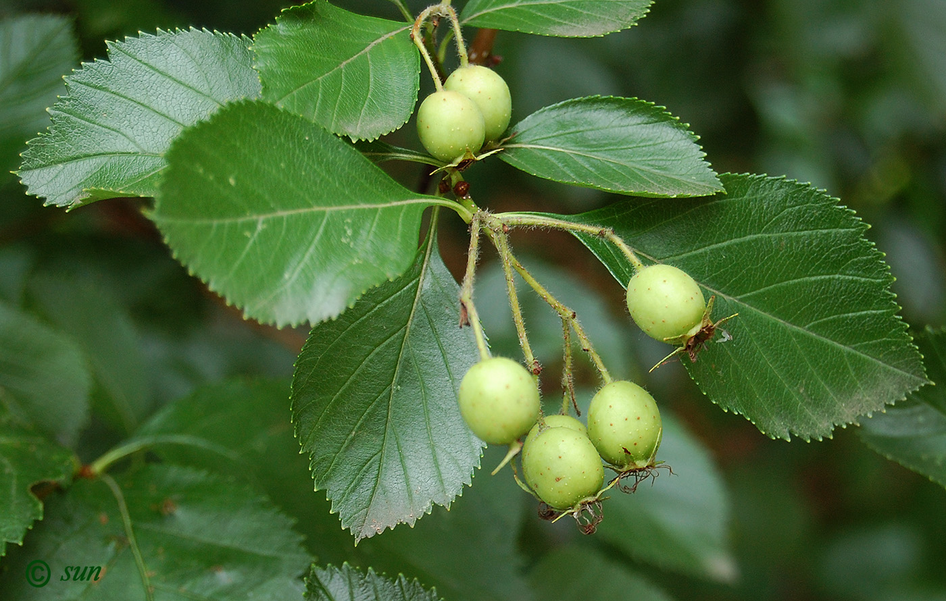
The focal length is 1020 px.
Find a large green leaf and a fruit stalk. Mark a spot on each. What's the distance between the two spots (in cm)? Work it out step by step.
Large green leaf: pixel (778, 300), depth ≈ 15.9 cm
Fruit stalk: pixel (511, 290), depth ≈ 14.6 cm
Offset across the image ≈ 4.2 cm
Depth offset = 15.9 − 14.6 = 1.3 cm
Straight-line distance = √(offset across the image² + depth offset²) = √(4.2² + 1.3²) = 4.4 cm
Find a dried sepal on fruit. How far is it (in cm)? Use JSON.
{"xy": [698, 336], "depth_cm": 14.8}
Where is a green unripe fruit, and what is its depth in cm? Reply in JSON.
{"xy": [499, 400], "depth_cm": 13.3}
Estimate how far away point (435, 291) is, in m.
0.160
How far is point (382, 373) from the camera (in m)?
0.153
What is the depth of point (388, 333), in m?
0.155
